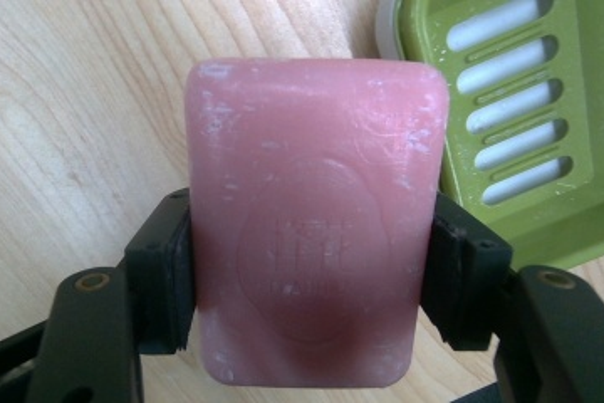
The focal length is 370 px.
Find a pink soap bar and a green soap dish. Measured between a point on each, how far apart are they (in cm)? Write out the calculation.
Pink soap bar: pixel (312, 209), depth ~ 7.4 cm
Green soap dish: pixel (532, 126), depth ~ 15.6 cm
Difference across the image ~ 10.7 cm
Depth difference = 15.6 - 7.4 = 8.2 cm
Distance = sqrt(difference across the image**2 + depth difference**2) = sqrt(10.7**2 + 8.2**2) = 13.5 cm
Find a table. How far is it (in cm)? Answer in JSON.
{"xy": [52, 126], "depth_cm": 14.8}
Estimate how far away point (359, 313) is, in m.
0.082
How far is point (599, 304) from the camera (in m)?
0.061
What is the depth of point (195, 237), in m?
0.081
